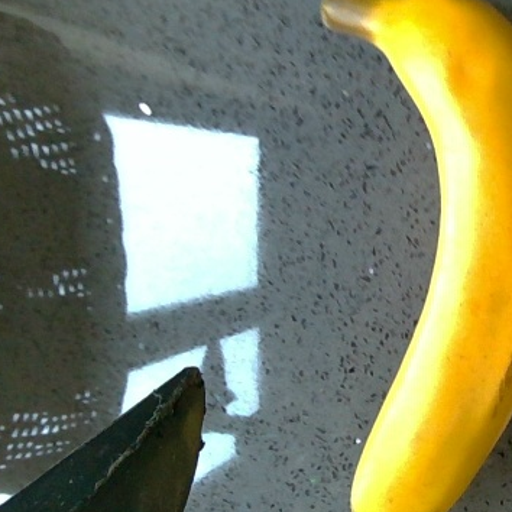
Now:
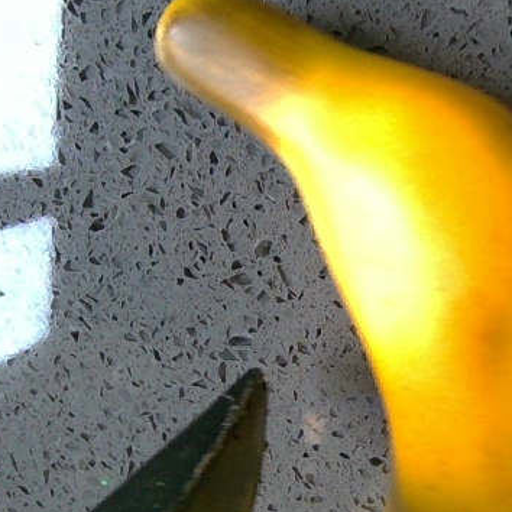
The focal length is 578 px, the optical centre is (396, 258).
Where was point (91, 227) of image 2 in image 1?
[301, 120]
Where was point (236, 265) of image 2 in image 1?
[368, 121]
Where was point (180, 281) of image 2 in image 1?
[343, 136]
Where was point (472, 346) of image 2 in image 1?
[450, 72]
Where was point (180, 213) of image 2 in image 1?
[340, 102]
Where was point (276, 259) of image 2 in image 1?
[387, 112]
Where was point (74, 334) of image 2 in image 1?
[296, 179]
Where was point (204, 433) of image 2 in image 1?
on the gripper
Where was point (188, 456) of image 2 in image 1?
on the gripper
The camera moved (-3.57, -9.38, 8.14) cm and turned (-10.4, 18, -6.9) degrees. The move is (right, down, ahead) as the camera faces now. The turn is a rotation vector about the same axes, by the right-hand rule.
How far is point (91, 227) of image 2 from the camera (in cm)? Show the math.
In image 1: (301, 120)
Lens distortion: small
With the camera's turn undone = (301, 120) rotated by (10.4, -18, 6.9) degrees = (111, -45)
Shift in y = -45 - 227 = -272 px
Pixels from centre = -45 - 258 = -303 px
Depth = (focal length * move down - pixels from centre * move ahead) / shift = (578 * (-9.38) - (-303) * 8.14) / (-272) = (-5421.64 - (-2466.42)) / (-272) = -2955.22 / (-272) = 10.9 cm
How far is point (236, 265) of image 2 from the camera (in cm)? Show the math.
In image 1: (368, 121)
Lens distortion: small
With the camera's turn undone = (368, 121) rotated by (10.4, -18, 6.9) degrees = (195, -25)
Shift in y = -25 - 265 = -290 px
Pixels from centre = -25 - 258 = -283 px
Depth = (focal length * move down - pixels from centre * move ahead) / shift = (578 * (-9.38) - (-283) * 8.14) / (-290) = (-5421.64 - (-2303.62)) / (-290) = -3118.02 / (-290) = 10.8 cm
